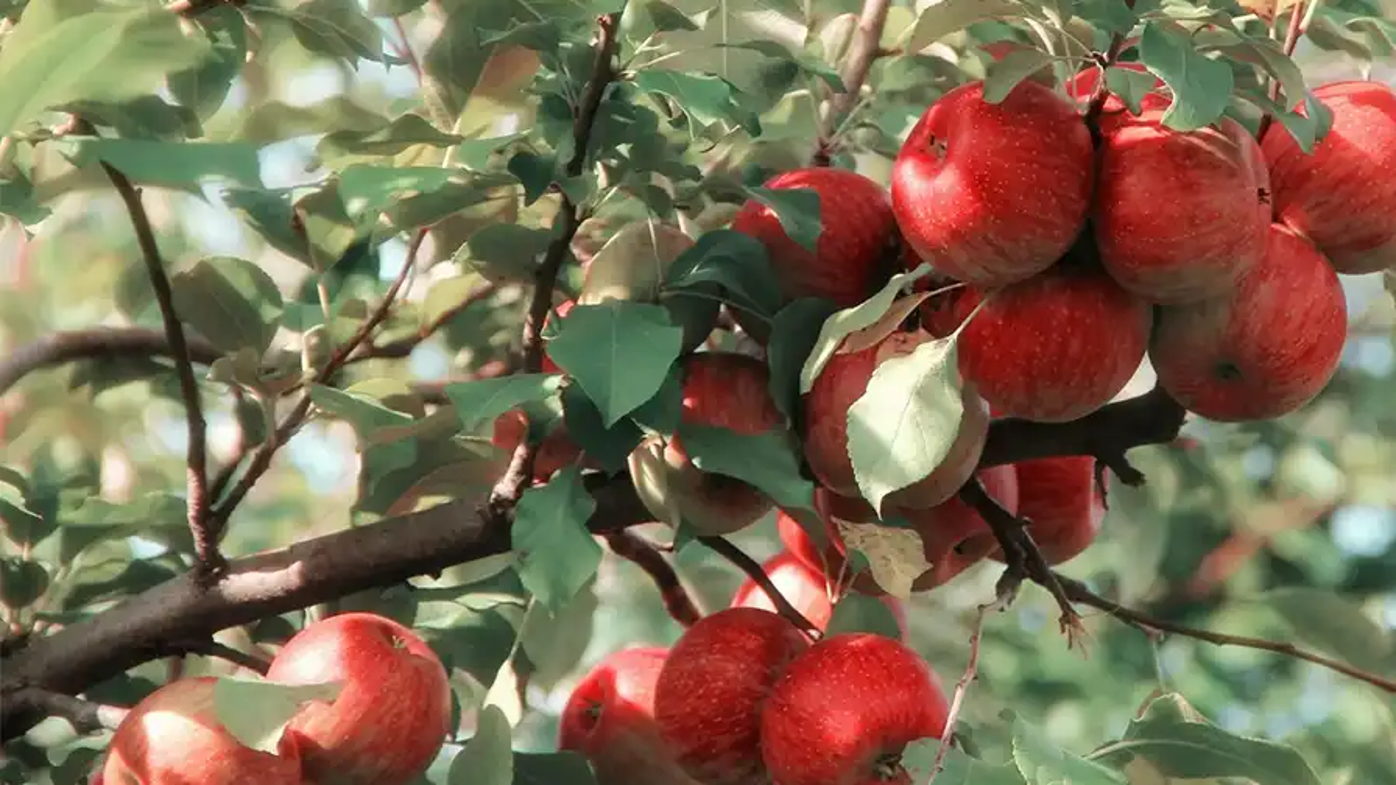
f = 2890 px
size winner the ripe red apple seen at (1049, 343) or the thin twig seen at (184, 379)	thin twig
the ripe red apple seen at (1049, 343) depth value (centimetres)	101.8
